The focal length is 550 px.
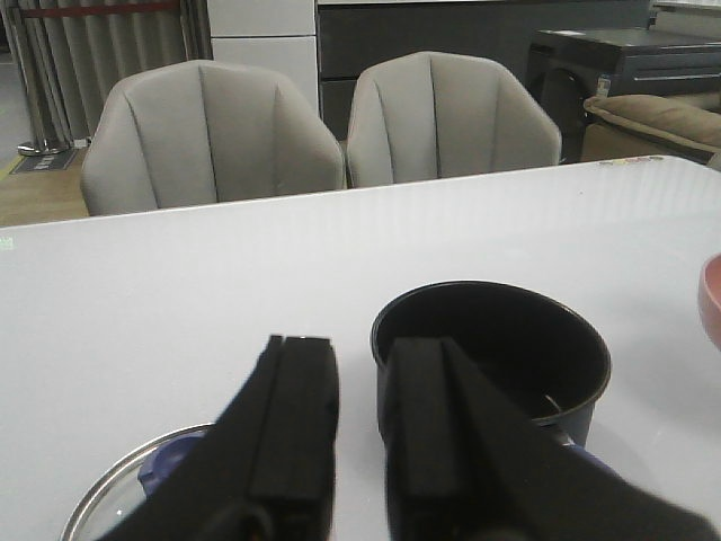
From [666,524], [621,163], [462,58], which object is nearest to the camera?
[666,524]

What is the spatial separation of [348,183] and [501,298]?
2.212 feet

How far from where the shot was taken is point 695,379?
1.639 feet

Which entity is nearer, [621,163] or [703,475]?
[703,475]

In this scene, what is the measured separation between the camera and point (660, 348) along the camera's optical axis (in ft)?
1.77

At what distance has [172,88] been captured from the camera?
104.5cm

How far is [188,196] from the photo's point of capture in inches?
42.56

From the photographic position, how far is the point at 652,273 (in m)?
0.68

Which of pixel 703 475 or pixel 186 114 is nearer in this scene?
pixel 703 475

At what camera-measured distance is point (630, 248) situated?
2.400ft

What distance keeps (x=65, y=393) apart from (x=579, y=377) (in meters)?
0.43

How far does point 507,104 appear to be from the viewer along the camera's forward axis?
1.20m

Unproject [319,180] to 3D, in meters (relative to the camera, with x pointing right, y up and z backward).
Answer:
(-0.081, 0.130, -1.080)

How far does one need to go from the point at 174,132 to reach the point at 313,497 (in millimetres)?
1065

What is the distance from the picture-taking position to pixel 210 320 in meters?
0.59

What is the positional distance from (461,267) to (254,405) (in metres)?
0.62

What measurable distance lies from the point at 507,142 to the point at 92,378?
3.156 feet

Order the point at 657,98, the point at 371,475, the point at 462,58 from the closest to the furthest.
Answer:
the point at 371,475
the point at 462,58
the point at 657,98

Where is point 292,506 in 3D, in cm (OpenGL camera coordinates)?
(-0.9, -3.4, -7.3)

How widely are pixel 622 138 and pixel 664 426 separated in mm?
1467

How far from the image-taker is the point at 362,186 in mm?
1101

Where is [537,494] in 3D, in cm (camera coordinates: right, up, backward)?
(2.1, -3.0, -6.8)

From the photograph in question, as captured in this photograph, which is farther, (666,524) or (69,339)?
(69,339)
